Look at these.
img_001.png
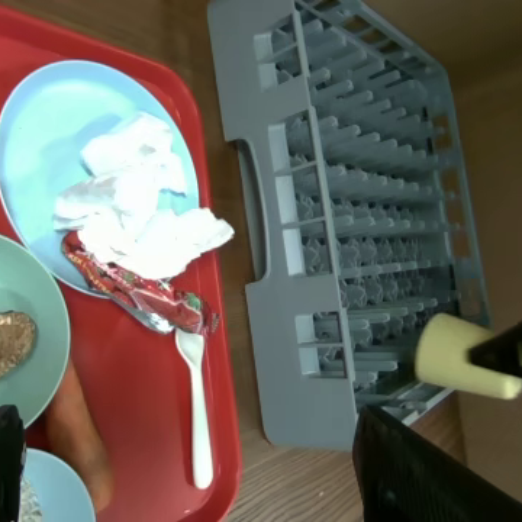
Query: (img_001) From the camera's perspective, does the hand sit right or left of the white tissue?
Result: Right
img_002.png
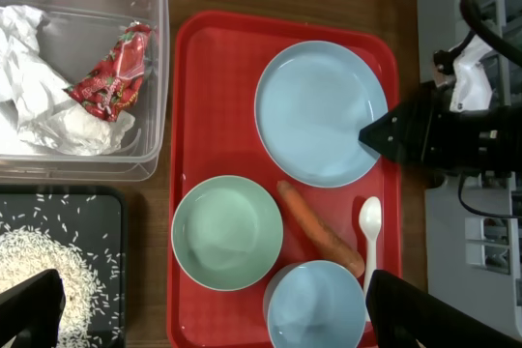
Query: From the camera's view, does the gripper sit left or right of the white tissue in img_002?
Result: Right
